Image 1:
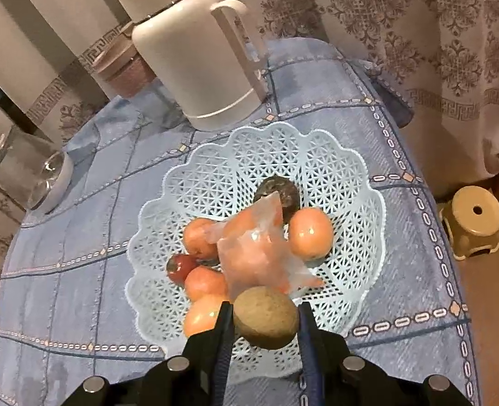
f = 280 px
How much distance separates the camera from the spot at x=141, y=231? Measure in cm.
25.2cm.

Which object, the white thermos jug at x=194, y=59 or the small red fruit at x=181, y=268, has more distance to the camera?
The white thermos jug.

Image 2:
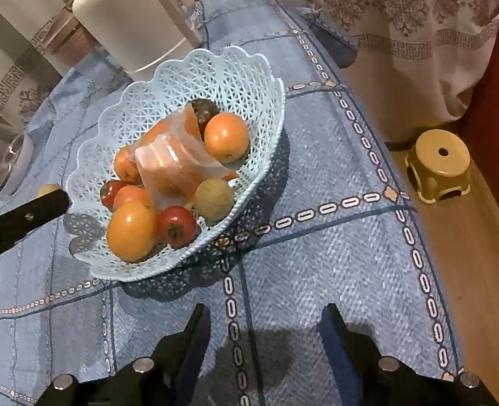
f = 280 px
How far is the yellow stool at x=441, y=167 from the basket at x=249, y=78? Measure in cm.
77.0cm.

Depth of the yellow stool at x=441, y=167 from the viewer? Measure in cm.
72.2cm.

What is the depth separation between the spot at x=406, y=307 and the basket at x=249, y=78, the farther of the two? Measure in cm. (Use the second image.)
8.3cm.

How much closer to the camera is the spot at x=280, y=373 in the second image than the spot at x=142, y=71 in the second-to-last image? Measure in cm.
19.5cm.

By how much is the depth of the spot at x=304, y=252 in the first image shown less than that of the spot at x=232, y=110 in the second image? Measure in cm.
4.5cm.

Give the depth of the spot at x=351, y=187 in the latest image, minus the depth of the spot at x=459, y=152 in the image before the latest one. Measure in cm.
-46.0cm.

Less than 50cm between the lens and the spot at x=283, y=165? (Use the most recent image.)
Yes.

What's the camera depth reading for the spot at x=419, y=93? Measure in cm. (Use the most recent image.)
67.2cm.

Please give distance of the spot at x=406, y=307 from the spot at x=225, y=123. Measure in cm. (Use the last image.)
17.9cm.

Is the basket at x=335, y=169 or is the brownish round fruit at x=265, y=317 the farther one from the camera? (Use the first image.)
The basket.

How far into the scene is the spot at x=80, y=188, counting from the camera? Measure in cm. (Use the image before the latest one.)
47.4cm.

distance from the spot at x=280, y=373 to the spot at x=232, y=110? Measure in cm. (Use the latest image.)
21.4cm.

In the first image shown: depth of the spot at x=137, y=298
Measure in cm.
21.5cm.

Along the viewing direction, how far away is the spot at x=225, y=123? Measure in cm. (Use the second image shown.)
21.0cm.

